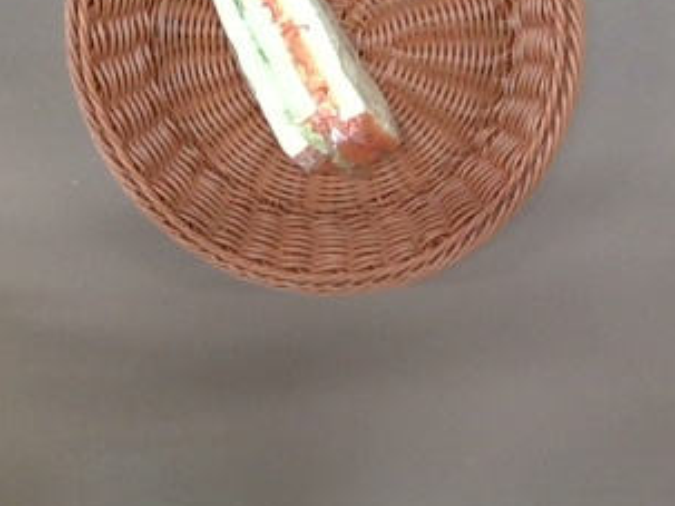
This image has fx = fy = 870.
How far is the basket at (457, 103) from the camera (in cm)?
48.8
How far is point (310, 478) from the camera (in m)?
0.652
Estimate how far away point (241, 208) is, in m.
0.557
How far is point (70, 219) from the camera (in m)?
0.582
